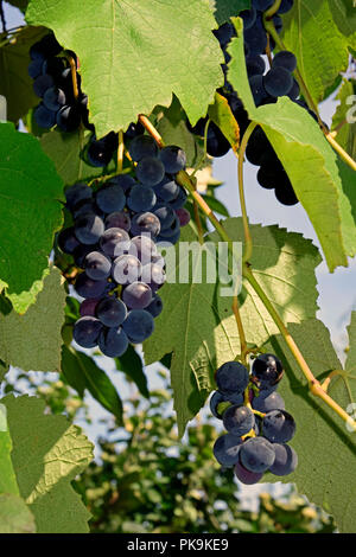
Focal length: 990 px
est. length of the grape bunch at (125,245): 114 millimeters
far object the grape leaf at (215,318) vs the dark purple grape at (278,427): the grape leaf
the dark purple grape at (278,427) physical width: 17 millimeters
